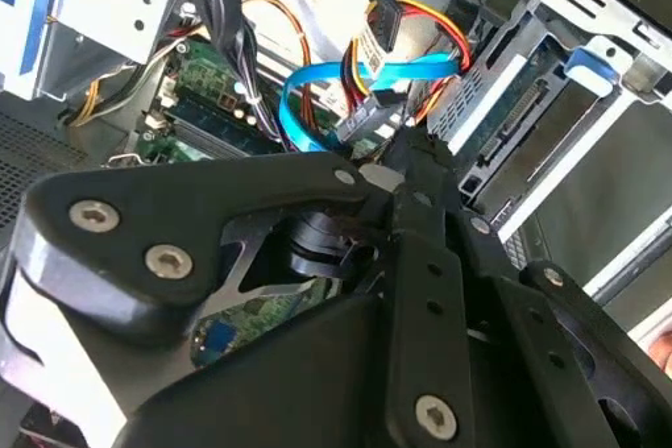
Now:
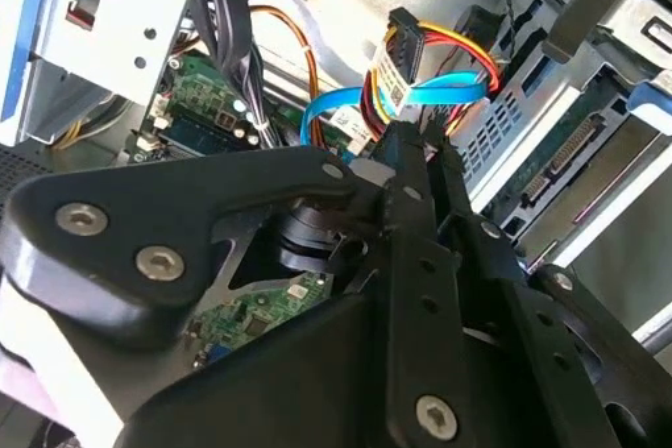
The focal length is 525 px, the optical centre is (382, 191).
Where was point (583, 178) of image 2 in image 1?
[532, 139]
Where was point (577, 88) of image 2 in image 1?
[524, 56]
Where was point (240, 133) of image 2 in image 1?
[240, 114]
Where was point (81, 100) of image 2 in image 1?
[94, 66]
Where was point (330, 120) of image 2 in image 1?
[321, 101]
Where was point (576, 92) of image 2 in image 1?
[523, 60]
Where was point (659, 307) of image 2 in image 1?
[606, 263]
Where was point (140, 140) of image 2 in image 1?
[148, 118]
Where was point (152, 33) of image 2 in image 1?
out of view
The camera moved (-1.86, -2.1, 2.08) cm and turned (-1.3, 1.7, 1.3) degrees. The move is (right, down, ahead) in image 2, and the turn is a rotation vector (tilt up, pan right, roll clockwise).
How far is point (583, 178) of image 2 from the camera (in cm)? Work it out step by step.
Same point in image 1: (532, 139)
Lens distortion: small
Without the rotation = (532, 139) rotated by (1.3, -1.7, -1.3) degrees = (514, 124)
Disparity in x = 514 − 583 = -69 px
Pixels from centre = 514 − 382 = 132 px
Depth = (focal length × move right − pixels from centre × move ahead) ÷ disparity = (525 × (-1.86) − 132 × 2.08) ÷ (-69) = (-976.5 − 274.56) ÷ (-69) = -1251.06 ÷ (-69) = 18.1 cm
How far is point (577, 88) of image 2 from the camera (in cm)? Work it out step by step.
Same point in image 1: (524, 56)
Lens distortion: small
Without the rotation = (524, 56) rotated by (1.3, -1.7, -1.3) degrees = (505, 41)
Disparity in x = 505 − 577 = -72 px
Pixels from centre = 505 − 382 = 123 px
Depth = (focal length × move right − pixels from centre × move ahead) ÷ disparity = (525 × (-1.86) − 123 × 2.08) ÷ (-72) = (-976.5 − 255.84) ÷ (-72) = -1232.34 ÷ (-72) = 17.1 cm
